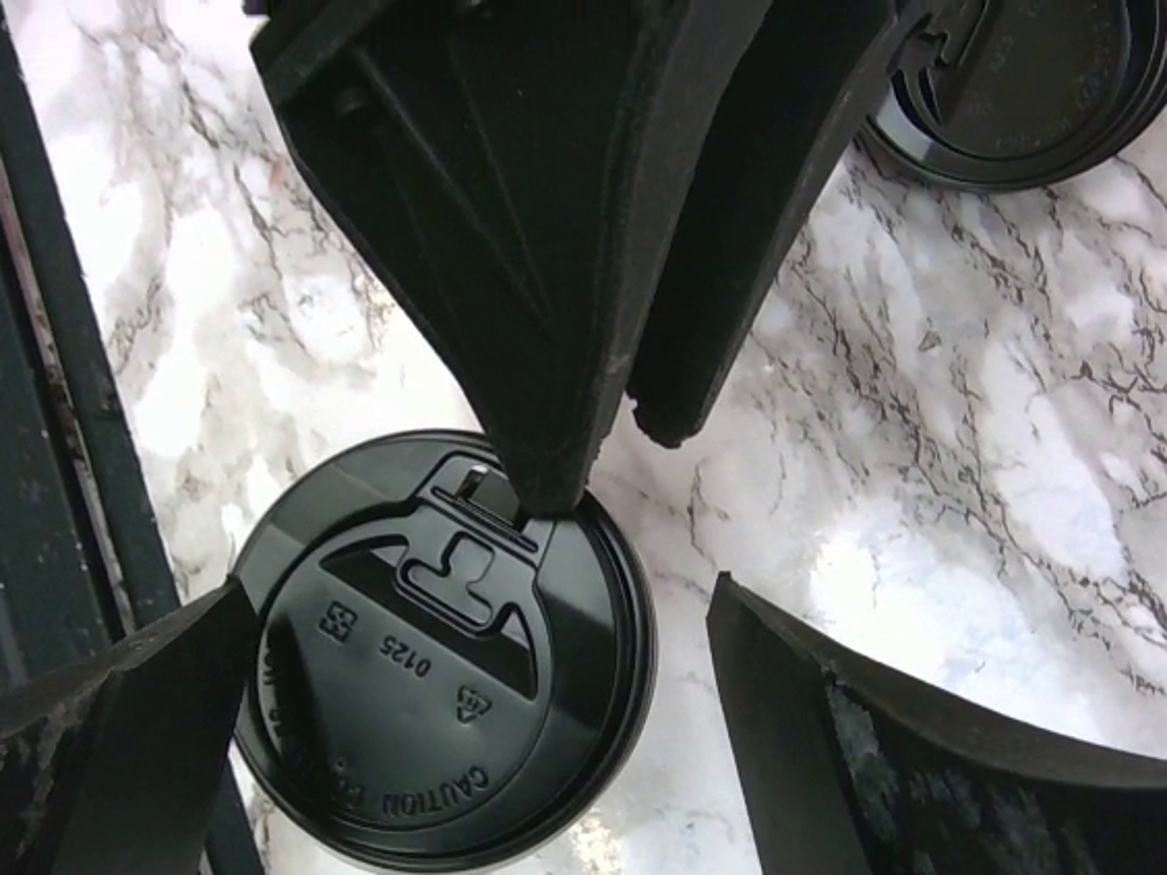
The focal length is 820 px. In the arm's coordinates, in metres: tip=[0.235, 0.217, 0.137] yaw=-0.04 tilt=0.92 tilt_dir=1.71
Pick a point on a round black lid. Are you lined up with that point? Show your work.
Round black lid: at (443, 662)
Going straight down, the gripper lands at: (484, 605)
Offset right in the picture ≈ -0.008 m
Offset up in the picture ≈ -0.011 m
Picture right, in the arm's axes = (cos(yaw), sin(yaw)) = (cos(-0.04), sin(-0.04)) = (0.999, -0.040)
Picture up, in the arm's axes = (-sin(yaw), cos(yaw)) = (0.040, 0.999)
Move = offset right × picture right + offset up × picture up = -0.008 × (0.999, -0.040) + (-0.011) × (0.040, 0.999) = (-0.008, -0.011) m
Goal = tip + move = (0.235, 0.217) + (-0.008, -0.011) = (0.227, 0.206) m
Length of the move = √((-0.008)² + (-0.011)²) = 0.014 m
Lined up (within 0.02 m)? 0.014 < 0.02, so yes
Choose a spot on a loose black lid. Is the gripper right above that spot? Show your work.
Loose black lid: at (1023, 94)
Going straight down, the gripper lands at: (484, 605)
Offset right in the picture ≈ 0.134 m
Offset up in the picture ≈ 0.138 m
Picture right, in the arm's axes = (cos(yaw), sin(yaw)) = (cos(-0.04), sin(-0.04)) = (0.999, -0.040)
Picture up, in the arm's axes = (-sin(yaw), cos(yaw)) = (0.040, 0.999)
Move = offset right × picture right + offset up × picture up = 0.134 × (0.999, -0.040) + 0.138 × (0.040, 0.999) = (0.139, 0.133) m
Goal = tip + move = (0.235, 0.217) + (0.139, 0.133) = (0.374, 0.350) m
Length of the move = √(0.139² + 0.133²) = 0.192 m
Lined up (within 0.02 m)? 0.192 ≥ 0.02, so no
